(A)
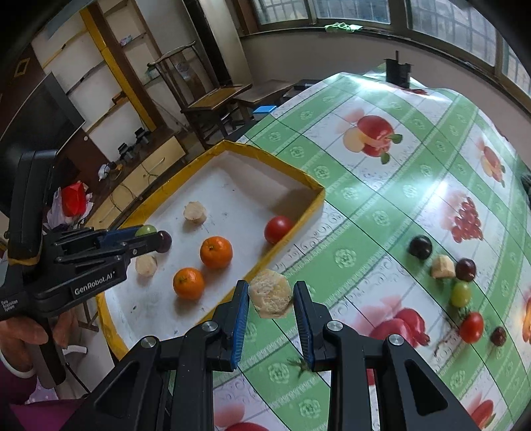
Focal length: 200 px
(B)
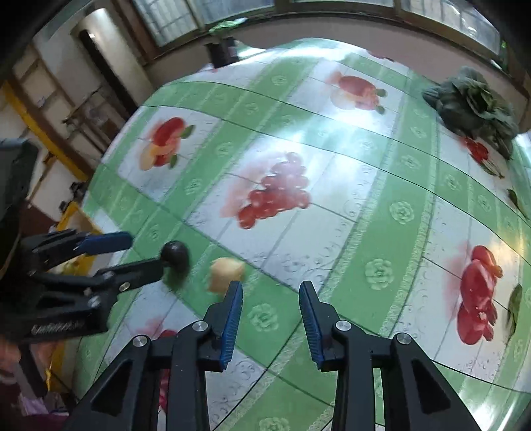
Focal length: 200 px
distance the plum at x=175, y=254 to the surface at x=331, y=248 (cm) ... 13
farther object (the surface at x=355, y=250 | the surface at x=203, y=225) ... surface at x=203, y=225
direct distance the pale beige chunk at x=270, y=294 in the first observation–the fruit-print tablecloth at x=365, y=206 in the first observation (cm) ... 18
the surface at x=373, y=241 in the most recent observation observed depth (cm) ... 14
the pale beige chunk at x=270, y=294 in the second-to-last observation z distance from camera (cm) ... 11
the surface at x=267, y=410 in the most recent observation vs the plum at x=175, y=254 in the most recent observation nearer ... surface at x=267, y=410 in the most recent observation
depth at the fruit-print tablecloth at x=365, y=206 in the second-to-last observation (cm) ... 23
